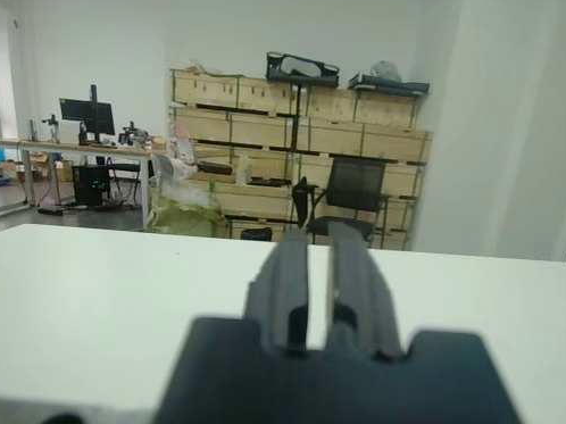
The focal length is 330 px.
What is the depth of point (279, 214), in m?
2.73
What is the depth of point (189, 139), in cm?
258.6
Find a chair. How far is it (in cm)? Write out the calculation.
Pixel: (350, 192)
Edges: (313, 198), (380, 204)
Size in pixels = sqrt((380 - 313)**2 + (204 - 198)**2) = 67 px
Actual size ~ 50.8 cm
Distance from the camera = focal length * actual size / size in pixels = 330 * 50.8 / 67 = 250.2 cm
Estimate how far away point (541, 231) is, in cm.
257.7
